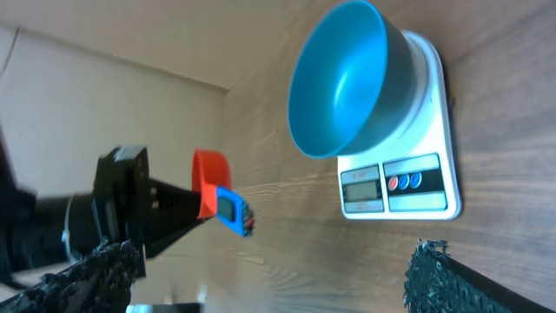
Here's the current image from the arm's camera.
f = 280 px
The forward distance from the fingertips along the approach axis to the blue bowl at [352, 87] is 0.293 m.
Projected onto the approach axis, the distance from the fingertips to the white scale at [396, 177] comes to 0.197 m.
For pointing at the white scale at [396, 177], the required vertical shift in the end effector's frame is down.
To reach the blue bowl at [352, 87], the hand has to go right.
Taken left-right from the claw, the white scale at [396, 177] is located 0.130 m to the right.
